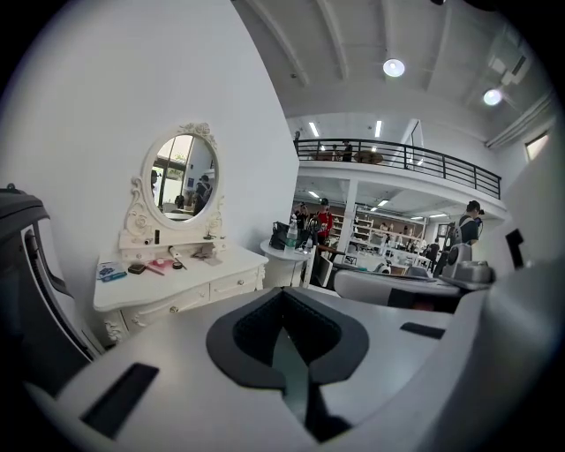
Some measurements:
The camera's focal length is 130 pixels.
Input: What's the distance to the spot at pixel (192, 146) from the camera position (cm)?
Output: 68.2 cm.
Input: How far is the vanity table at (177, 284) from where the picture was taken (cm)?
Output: 43.1 cm.
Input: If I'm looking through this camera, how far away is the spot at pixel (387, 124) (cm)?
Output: 308.1 cm.
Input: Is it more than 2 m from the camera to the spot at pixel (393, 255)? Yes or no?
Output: Yes.
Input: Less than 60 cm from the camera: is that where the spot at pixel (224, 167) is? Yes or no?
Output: No.
